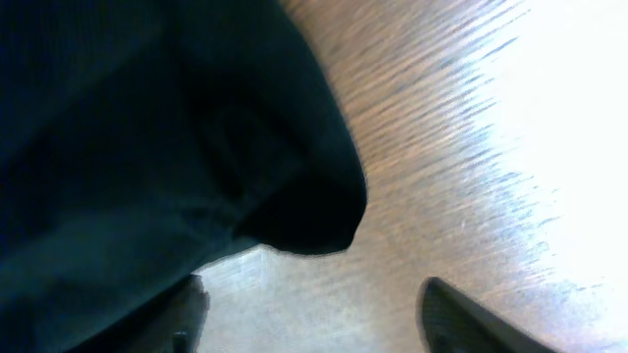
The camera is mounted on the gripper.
<question>In the wrist camera image, does the gripper need to move up or down to point straight at the dark fabric @ (180, 160)? Reply in plain English.</question>
<answer>Up, in the image.</answer>
<question>Which way must you shift to be aligned with the dark fabric @ (180, 160): left or right? Reply in plain English.</question>
<answer>Confirmed: left.</answer>
<question>How far must the jaws travel forward to reach the level of the dark fabric @ (180, 160)? Reply in plain English.</question>
<answer>17 millimetres more.</answer>
